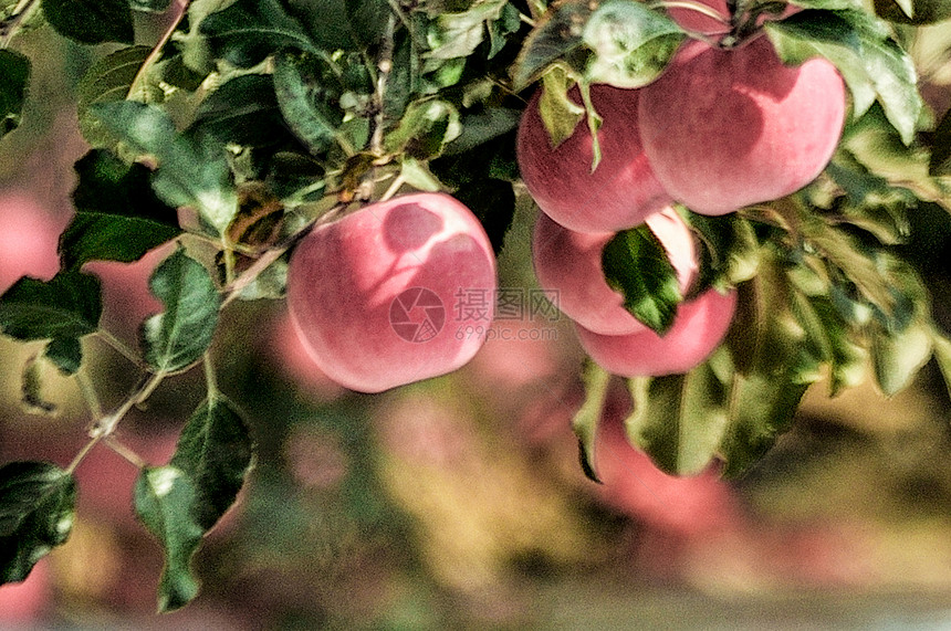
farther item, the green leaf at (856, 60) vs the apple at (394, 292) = The apple.
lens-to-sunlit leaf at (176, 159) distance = 19.1 inches.
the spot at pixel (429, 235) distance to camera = 20.9 inches.
